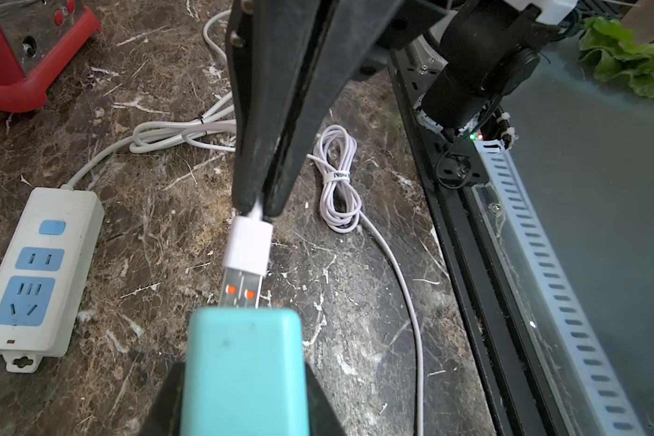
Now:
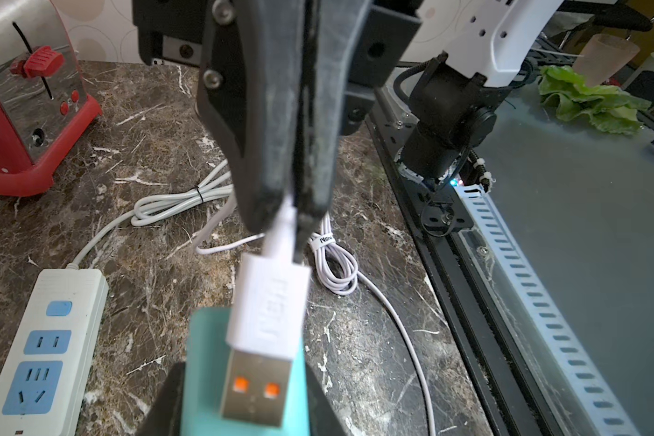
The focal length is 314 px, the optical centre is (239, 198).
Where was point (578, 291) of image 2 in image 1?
[586, 254]
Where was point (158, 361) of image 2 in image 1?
[153, 287]
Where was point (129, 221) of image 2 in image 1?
[127, 147]
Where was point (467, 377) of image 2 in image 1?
[462, 327]
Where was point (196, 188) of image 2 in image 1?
[200, 118]
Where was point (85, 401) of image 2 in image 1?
[79, 319]
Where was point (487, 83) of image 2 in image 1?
[540, 18]
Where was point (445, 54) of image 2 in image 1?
out of view
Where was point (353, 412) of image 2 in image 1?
[345, 350]
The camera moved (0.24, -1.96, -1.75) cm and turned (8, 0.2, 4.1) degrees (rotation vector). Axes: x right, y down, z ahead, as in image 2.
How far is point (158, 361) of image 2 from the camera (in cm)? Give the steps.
Match in image 1: (153, 287)
Lens distortion: small, but non-square pixels can throw off triangulation
Estimated depth: about 28.5 cm
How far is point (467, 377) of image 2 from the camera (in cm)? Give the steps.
Match in image 1: (462, 327)
Lens distortion: small, but non-square pixels can throw off triangulation
Estimated depth: about 29.4 cm
